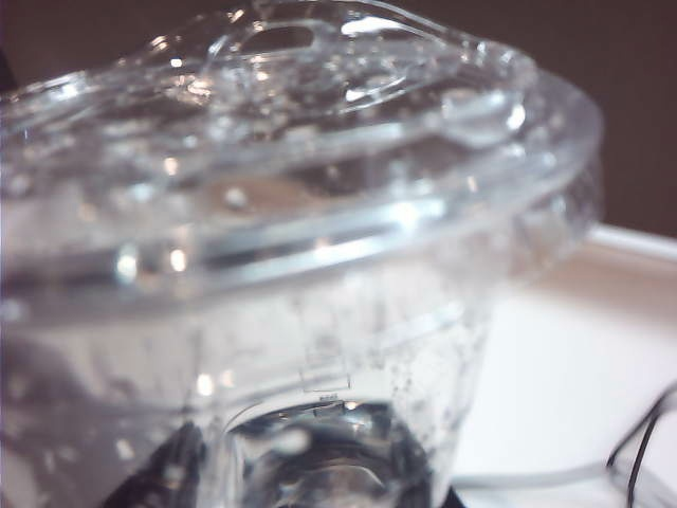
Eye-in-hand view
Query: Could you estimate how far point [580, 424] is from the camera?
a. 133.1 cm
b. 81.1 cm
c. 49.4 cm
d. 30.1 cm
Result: d
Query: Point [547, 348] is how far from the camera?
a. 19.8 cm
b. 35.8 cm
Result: b
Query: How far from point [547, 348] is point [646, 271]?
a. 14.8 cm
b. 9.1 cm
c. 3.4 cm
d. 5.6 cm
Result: a
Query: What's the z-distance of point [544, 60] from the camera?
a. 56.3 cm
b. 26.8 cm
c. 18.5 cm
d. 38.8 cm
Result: d
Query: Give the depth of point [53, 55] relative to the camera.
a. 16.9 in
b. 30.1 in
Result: b
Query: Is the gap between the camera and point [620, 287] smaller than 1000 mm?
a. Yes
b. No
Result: a
